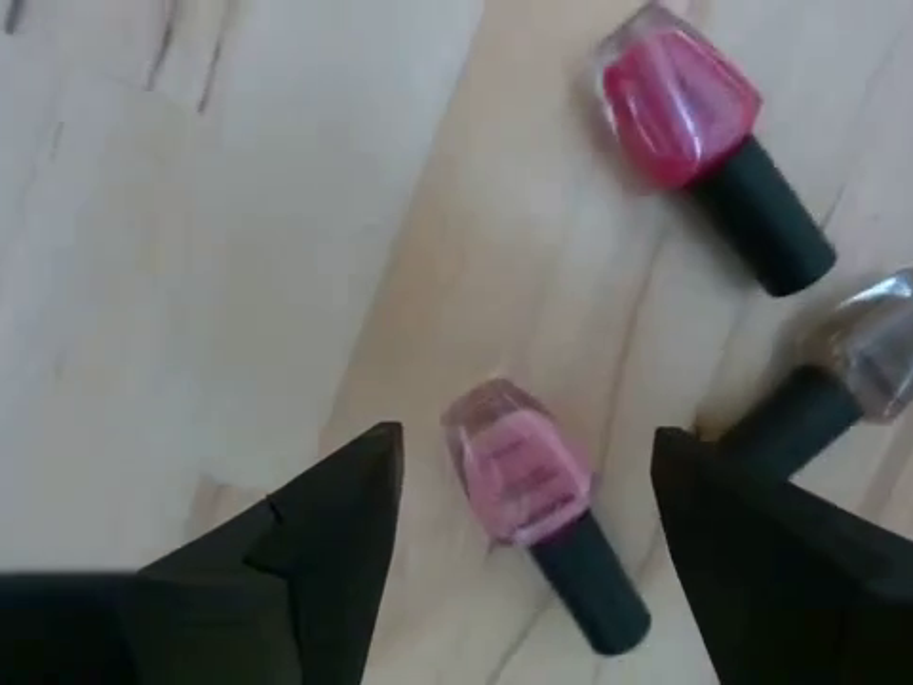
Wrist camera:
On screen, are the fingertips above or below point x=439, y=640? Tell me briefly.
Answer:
In the frame, the fingertips are above point x=439, y=640.
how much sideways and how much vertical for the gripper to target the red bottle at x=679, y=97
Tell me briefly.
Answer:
I'd say 31 millimetres right and 59 millimetres up.
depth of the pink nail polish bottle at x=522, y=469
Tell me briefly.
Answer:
Around 129 millimetres.
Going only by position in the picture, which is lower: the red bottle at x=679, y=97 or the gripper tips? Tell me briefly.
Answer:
In the picture, the gripper tips appear lower than the red bottle at x=679, y=97.
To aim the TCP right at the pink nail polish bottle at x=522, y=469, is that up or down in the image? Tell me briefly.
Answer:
It's down.
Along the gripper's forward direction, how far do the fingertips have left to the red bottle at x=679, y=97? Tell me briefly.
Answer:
Still 33 millimetres.
